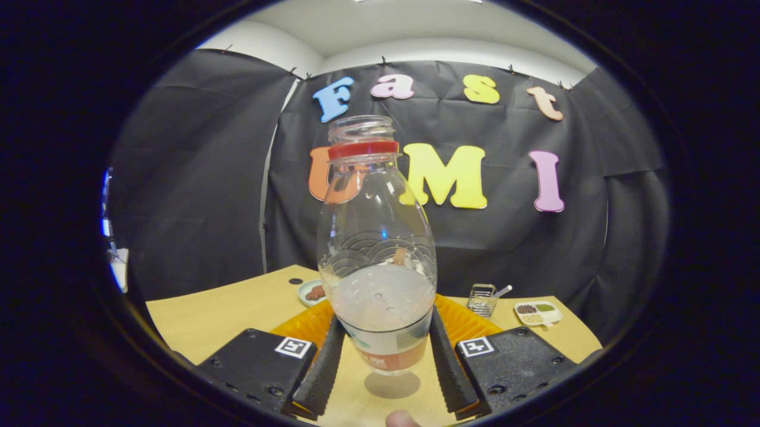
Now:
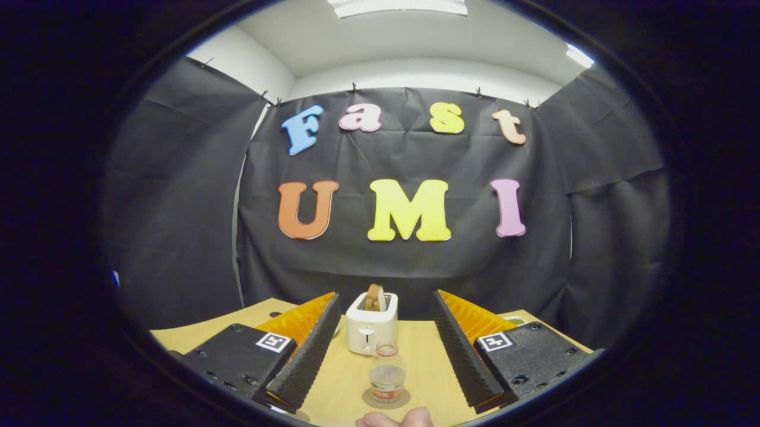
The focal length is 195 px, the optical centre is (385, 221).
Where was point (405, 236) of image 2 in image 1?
[439, 201]
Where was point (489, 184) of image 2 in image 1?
[527, 155]
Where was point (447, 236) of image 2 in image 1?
[484, 204]
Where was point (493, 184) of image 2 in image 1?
[531, 155]
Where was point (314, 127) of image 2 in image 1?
[346, 96]
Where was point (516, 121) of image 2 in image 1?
[552, 98]
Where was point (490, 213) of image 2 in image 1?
[528, 185]
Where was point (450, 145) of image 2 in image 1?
[486, 114]
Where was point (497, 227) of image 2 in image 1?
[536, 200]
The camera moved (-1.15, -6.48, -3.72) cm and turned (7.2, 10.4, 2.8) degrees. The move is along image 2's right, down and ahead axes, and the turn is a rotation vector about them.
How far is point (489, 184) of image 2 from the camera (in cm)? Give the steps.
Same point in image 1: (527, 155)
Lens distortion: too large to triangulate
Estimated depth ≈ 76.9 cm
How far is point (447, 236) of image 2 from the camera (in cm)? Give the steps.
Same point in image 1: (484, 204)
Lens distortion: too large to triangulate
Estimated depth ≈ 74.1 cm
